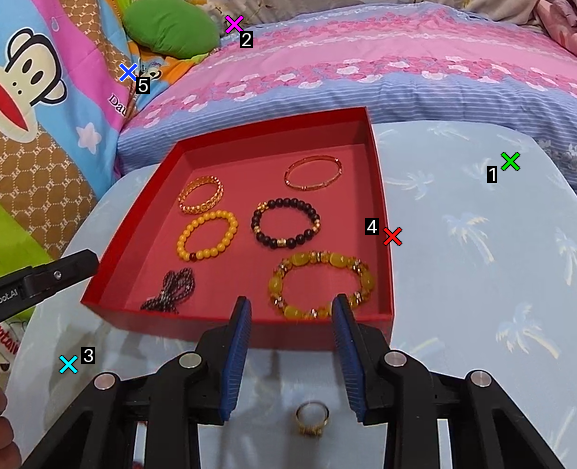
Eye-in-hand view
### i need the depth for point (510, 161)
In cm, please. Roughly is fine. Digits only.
24

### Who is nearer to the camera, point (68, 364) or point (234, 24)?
point (68, 364)

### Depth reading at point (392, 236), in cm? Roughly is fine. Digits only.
23

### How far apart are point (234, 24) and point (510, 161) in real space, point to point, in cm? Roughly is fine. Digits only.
112

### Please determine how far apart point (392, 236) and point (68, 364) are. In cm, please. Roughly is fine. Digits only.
34

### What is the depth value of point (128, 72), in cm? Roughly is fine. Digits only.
55

